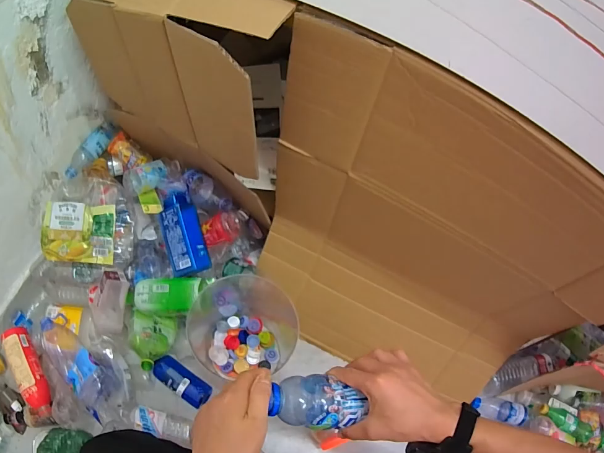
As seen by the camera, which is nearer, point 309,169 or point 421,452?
point 421,452

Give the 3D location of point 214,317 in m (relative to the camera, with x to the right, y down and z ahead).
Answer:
(-0.214, 0.218, 0.889)

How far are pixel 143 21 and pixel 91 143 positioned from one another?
47.3cm

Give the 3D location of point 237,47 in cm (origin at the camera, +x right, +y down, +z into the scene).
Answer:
(-13.5, -36.3, 70.4)

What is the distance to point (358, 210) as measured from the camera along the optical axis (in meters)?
0.71

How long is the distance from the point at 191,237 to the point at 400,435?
1.951ft

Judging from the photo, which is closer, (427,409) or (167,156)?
(427,409)

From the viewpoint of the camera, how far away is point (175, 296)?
2.496 ft

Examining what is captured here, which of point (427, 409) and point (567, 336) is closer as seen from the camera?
point (427, 409)

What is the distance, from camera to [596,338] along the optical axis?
0.94 meters

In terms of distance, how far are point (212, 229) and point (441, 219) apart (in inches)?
18.90

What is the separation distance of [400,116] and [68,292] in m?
0.82

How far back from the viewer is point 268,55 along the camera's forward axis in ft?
2.36

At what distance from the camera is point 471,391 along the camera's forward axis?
2.812 feet

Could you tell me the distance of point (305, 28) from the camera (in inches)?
16.86

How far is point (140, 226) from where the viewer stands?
822 millimetres

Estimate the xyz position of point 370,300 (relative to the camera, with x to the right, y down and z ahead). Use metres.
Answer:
(0.161, 0.176, 0.881)

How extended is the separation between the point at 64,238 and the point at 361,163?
2.200 ft

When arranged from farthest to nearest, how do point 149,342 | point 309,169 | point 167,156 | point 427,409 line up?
point 167,156 → point 149,342 → point 309,169 → point 427,409

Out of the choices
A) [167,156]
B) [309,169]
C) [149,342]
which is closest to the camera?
[309,169]

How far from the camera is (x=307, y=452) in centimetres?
79.0

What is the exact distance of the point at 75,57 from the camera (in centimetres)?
65.0

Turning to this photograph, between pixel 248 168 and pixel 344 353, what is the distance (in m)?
0.54
